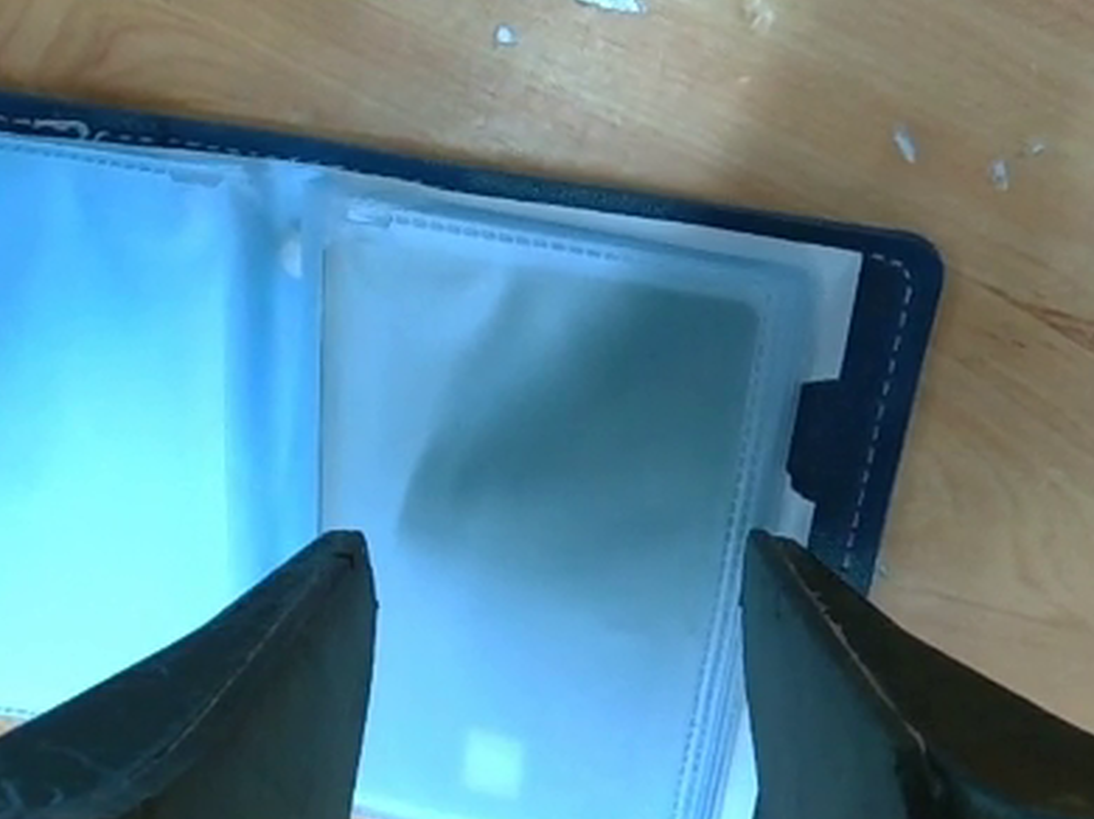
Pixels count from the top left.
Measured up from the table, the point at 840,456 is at 0 centimeters.
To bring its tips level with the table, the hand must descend 2 centimeters.
